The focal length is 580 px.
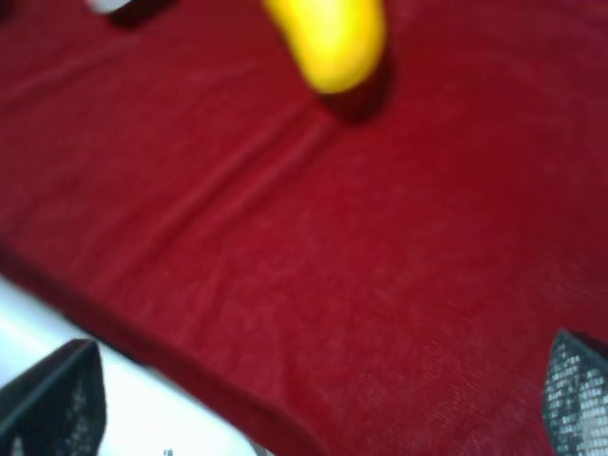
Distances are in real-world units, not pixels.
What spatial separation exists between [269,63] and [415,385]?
22.9 cm

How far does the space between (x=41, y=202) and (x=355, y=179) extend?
21.1cm

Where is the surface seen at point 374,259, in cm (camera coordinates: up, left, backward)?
(-2.0, -4.4, -37.0)

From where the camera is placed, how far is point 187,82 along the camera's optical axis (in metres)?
0.392

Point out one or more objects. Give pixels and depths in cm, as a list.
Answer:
- blurred mango (328,39): 33.7 cm

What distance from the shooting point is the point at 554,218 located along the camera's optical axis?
0.365 meters

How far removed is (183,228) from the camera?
0.382 meters

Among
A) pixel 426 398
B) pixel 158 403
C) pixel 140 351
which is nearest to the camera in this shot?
pixel 426 398

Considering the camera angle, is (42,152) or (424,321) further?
(42,152)

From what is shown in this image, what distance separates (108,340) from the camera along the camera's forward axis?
0.394 m

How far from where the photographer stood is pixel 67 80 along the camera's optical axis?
1.307ft

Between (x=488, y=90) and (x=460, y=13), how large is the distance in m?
0.055

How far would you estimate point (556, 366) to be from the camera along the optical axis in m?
0.110

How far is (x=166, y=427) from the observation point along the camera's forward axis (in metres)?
0.513

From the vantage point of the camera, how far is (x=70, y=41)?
40.1cm

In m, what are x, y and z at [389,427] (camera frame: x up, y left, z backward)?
(-0.123, -0.052, -0.358)

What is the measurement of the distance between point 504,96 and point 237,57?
17.7cm

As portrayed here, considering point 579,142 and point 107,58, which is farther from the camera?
point 107,58
